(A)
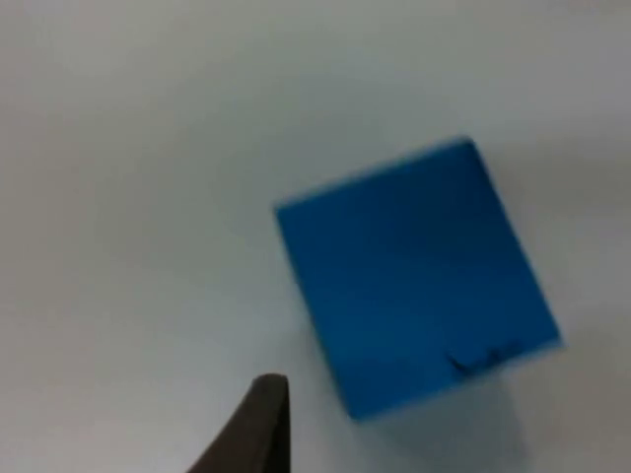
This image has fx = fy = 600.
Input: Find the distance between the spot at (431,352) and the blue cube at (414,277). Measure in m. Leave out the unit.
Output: 0.016
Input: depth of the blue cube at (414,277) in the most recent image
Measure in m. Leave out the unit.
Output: 0.127
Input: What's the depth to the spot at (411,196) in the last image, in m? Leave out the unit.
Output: 0.130
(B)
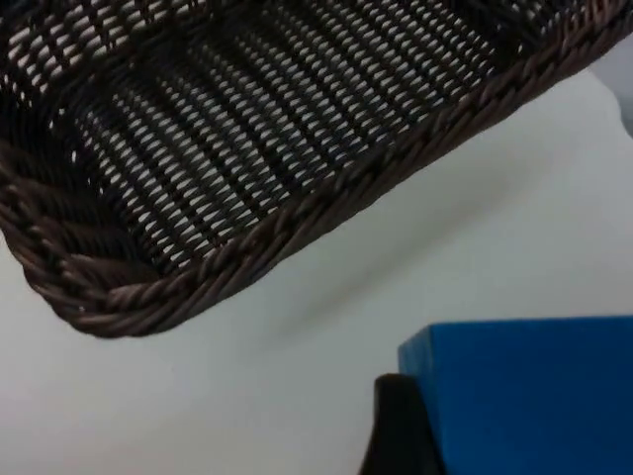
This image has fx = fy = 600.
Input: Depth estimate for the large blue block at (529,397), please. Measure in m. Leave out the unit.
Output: 0.091
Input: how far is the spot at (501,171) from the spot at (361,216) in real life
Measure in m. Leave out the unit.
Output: 0.142
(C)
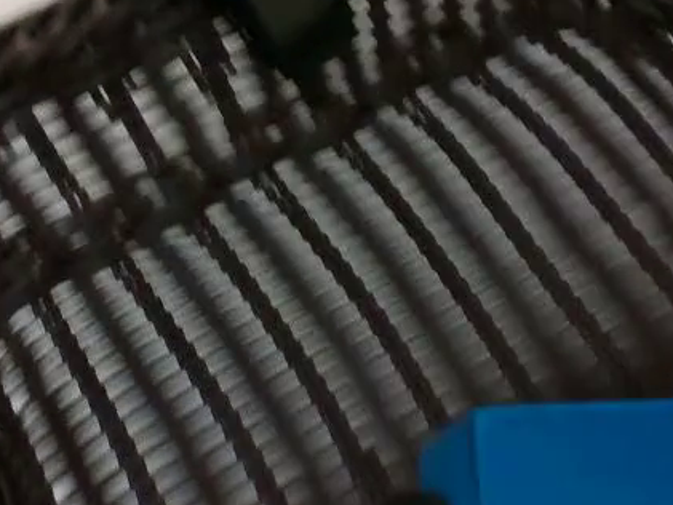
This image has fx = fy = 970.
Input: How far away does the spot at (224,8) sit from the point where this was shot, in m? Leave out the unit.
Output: 0.248
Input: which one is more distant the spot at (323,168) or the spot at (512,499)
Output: spot at (323,168)
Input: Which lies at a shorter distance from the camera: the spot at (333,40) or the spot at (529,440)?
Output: spot at (529,440)
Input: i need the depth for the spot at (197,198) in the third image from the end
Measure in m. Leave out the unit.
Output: 0.183
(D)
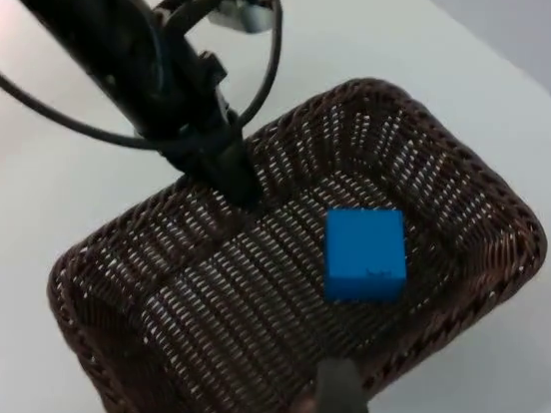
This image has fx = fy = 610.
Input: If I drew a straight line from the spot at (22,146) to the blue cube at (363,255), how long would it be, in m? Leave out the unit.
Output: 0.352
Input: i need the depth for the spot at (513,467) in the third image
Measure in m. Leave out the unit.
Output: 0.093
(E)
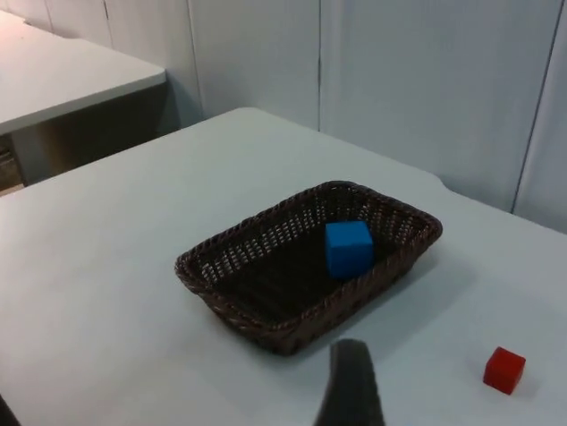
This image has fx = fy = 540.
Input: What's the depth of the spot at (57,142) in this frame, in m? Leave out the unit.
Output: 1.686
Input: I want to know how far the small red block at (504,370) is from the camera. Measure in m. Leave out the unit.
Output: 0.532
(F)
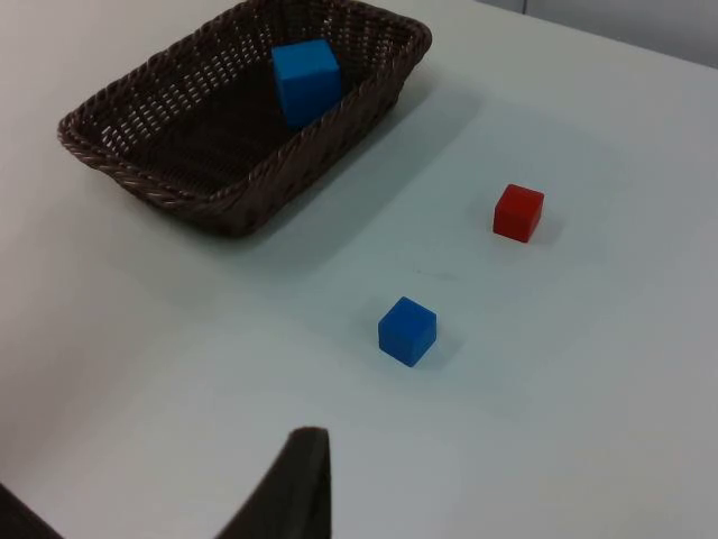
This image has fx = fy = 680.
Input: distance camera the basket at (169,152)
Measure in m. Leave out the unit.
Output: 0.607
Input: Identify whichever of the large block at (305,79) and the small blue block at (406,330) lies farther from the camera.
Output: large block
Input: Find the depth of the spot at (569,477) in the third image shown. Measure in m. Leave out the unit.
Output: 0.092
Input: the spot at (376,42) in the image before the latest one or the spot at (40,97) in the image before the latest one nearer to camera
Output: spot at (376,42) in the image before the latest one
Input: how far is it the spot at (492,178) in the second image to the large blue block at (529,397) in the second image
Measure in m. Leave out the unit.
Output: 0.487
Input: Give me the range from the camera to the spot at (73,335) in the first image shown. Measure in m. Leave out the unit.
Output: 0.175
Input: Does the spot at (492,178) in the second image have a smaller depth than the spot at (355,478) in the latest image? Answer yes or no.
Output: No.
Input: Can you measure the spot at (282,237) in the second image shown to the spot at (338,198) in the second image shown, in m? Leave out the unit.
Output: 0.031
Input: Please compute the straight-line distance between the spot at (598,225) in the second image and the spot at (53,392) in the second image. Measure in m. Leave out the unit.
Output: 0.463
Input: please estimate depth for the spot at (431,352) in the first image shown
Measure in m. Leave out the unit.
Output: 0.124
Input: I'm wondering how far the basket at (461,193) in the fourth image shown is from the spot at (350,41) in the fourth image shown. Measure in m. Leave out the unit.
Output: 0.257
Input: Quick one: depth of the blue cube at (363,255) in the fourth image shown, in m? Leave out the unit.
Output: 0.448
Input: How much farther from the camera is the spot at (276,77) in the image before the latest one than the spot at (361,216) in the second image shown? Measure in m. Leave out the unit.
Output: 0.578
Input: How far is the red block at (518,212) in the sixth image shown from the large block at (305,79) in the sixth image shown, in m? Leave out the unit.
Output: 0.213
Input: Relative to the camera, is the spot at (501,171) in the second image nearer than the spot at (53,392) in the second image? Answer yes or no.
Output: No.
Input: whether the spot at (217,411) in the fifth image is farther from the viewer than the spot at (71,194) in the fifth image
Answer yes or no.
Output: No.
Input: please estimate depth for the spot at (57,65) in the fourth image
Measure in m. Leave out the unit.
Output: 0.642
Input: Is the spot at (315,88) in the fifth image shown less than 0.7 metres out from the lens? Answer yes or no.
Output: No.
